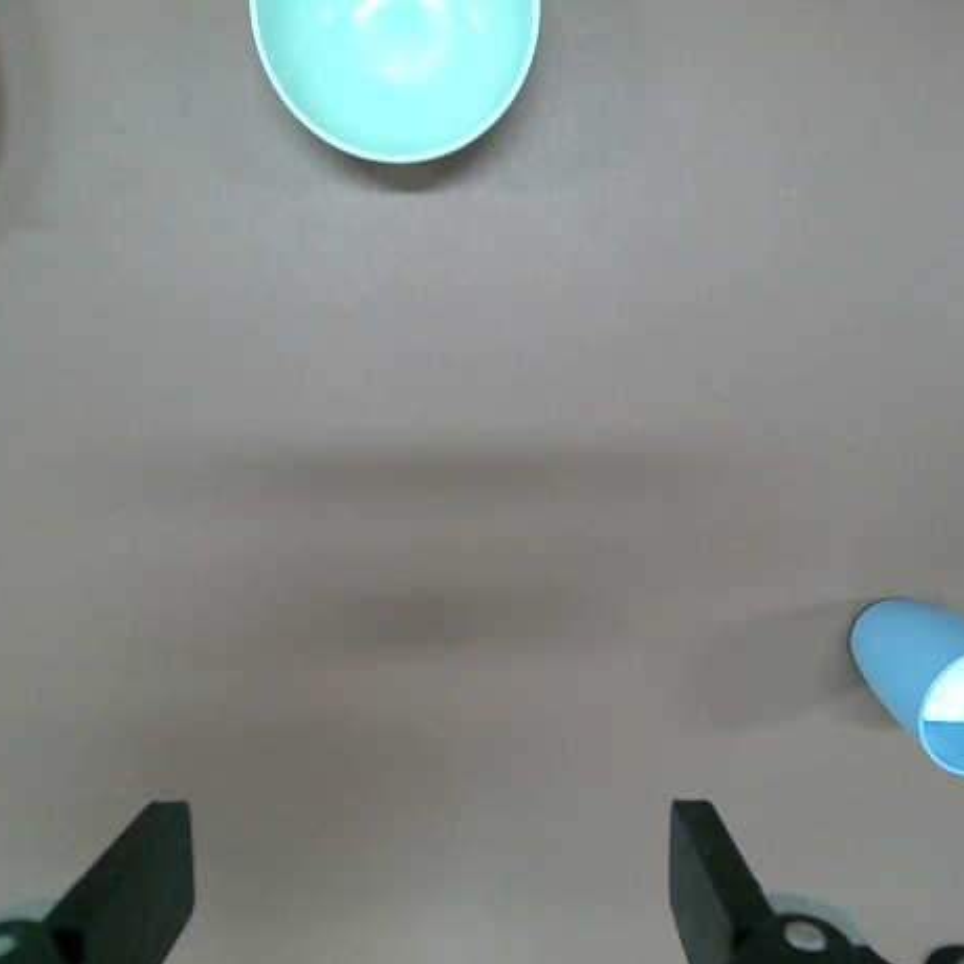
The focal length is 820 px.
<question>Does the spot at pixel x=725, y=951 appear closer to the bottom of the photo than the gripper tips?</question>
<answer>Yes</answer>
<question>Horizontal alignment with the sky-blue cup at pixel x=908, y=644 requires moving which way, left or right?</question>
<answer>Right</answer>
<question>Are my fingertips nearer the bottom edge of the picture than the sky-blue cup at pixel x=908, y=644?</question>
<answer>Yes</answer>
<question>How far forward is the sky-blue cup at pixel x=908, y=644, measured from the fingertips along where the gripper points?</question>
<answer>30.9 centimetres</answer>
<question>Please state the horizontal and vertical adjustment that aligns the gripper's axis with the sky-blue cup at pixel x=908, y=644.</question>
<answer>Right by 25.9 centimetres, down by 4.3 centimetres</answer>
